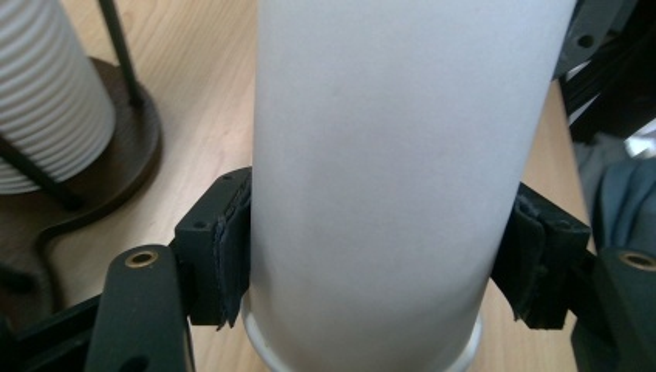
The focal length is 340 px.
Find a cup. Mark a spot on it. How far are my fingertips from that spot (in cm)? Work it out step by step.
Where the fingertips would meet: pixel (358, 205), depth: about 11.2 cm
Cup: pixel (387, 172), depth: about 5.5 cm
Ahead = object depth - fingertip depth = 5.5 - 11.2 = -5.7 cm
Right of the fingertips: about -0.1 cm
Down from the fingertips: about -0.9 cm
Straight-line distance = sqrt(ahead^2 + right^2 + down^2) = sqrt((-5.7)^2 + (-0.1)^2 + (-0.9)^2) = 5.8 cm
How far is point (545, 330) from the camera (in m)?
0.19
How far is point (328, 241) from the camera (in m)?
0.06
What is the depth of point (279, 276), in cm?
7.3
